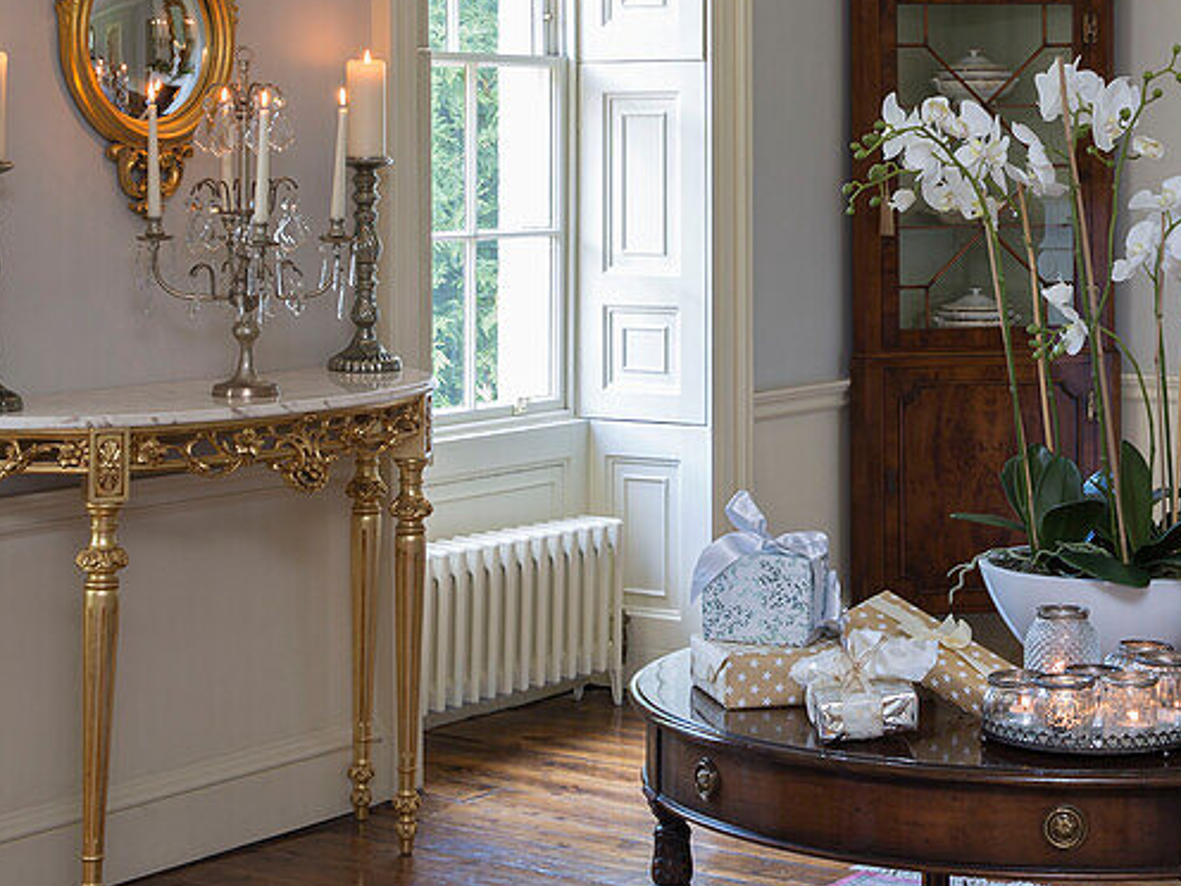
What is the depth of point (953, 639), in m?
3.15
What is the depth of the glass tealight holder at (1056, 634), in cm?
304.1
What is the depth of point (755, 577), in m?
3.25
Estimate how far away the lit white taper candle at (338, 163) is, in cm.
524.2
